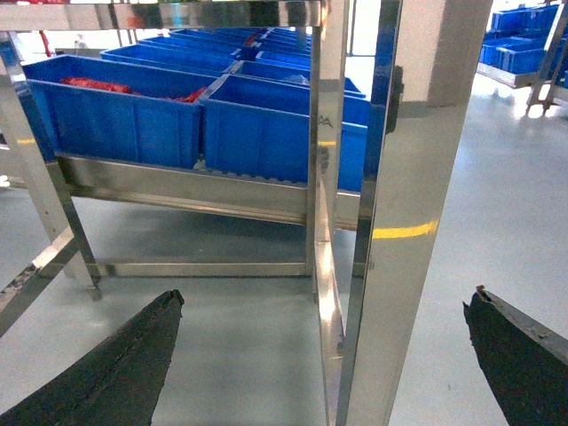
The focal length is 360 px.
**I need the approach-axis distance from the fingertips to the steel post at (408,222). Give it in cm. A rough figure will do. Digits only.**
10

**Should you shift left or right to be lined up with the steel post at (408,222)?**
right

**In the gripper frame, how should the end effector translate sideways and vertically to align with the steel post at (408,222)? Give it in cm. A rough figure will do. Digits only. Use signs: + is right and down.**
6, 3

